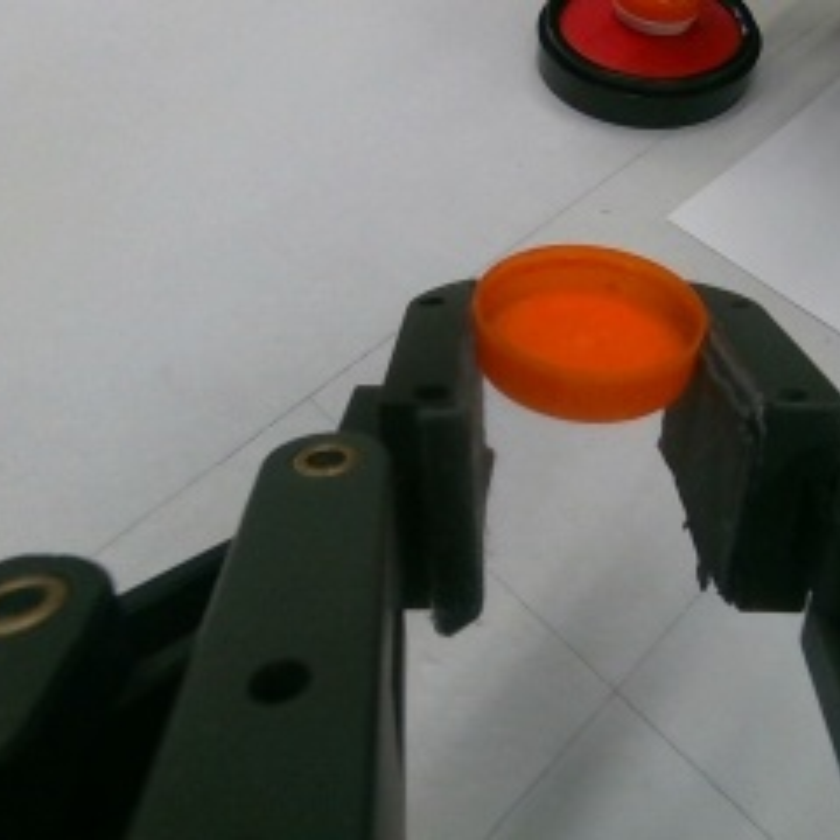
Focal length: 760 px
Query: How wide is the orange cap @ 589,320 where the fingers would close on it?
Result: about 3.1 centimetres
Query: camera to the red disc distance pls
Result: about 22.5 centimetres
